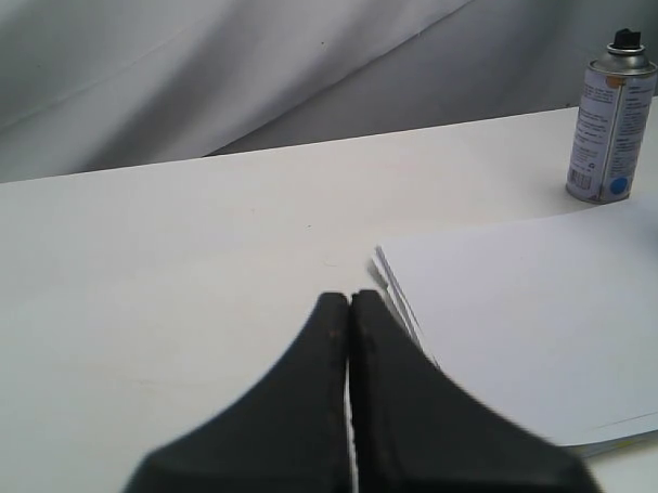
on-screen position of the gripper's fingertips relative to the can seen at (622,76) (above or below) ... Below
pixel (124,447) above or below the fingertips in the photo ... Below
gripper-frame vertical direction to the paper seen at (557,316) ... Down
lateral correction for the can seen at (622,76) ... Right by 9.5 inches
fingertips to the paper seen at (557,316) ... 12.5 inches
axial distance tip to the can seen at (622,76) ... 15.0 inches
